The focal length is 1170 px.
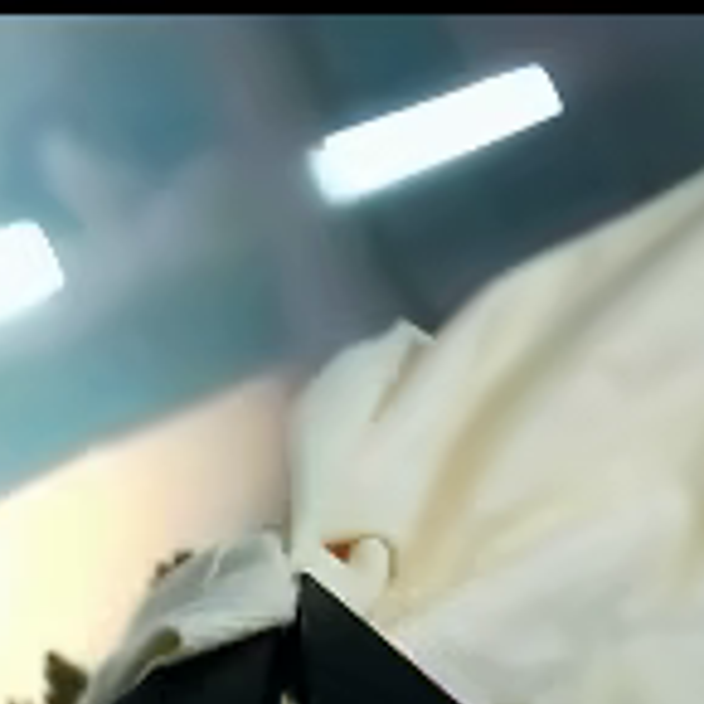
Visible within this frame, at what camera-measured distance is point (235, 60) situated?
0.644 metres

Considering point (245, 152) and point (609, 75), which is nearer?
point (245, 152)

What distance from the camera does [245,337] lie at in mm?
600

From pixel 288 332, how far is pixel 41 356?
14.5 centimetres

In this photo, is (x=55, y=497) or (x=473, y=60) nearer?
(x=55, y=497)

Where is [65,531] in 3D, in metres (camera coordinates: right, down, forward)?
(-0.126, 0.079, 0.505)

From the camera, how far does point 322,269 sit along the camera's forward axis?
0.648 meters

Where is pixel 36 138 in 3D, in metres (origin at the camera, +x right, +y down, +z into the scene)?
(-0.150, -0.102, 0.557)

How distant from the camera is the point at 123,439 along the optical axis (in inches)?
21.17

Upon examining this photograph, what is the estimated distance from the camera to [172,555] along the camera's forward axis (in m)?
0.538

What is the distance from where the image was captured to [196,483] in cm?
55.8

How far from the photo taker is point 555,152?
0.816 m

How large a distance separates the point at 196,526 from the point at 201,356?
8.6 cm

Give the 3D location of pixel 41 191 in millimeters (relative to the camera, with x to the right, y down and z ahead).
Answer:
(-146, -76, 549)

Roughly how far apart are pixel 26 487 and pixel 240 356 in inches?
5.51

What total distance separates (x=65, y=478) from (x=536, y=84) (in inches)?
18.09

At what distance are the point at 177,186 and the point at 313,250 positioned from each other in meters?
0.087

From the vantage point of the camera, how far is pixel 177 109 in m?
0.610

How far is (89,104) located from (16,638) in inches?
10.30

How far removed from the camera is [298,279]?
2.081ft

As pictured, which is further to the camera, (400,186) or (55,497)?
(400,186)
